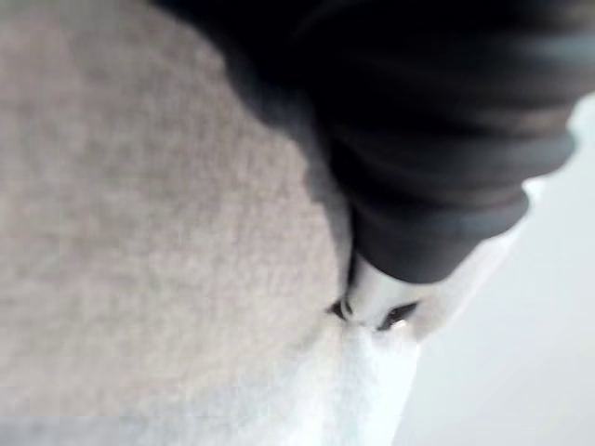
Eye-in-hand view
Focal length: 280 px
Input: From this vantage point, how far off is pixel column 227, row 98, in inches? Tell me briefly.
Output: From the lens, pixel column 227, row 98 is about 2 inches away.
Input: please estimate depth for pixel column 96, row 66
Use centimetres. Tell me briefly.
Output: The distance between the lens and pixel column 96, row 66 is 4 centimetres.
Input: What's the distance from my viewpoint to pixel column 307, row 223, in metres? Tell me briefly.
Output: Pixel column 307, row 223 has a depth from the camera of 0.06 metres.
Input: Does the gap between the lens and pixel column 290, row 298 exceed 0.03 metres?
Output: Yes
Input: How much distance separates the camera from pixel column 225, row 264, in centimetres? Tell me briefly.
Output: From the viewpoint of this photo, pixel column 225, row 264 is 6 centimetres away.
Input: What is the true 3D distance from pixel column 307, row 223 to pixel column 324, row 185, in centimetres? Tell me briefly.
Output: The Euclidean distance from pixel column 307, row 223 to pixel column 324, row 185 measures 1 centimetre.
